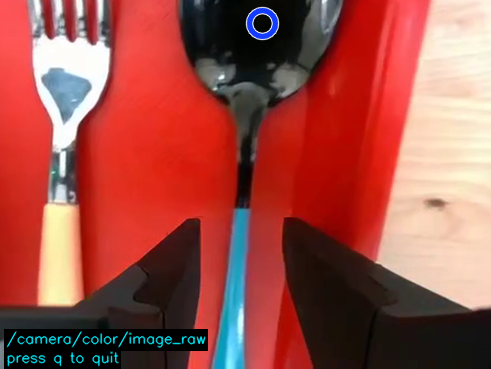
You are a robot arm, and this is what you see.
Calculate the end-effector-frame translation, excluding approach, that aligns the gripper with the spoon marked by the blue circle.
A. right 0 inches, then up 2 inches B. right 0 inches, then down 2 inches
A. right 0 inches, then up 2 inches

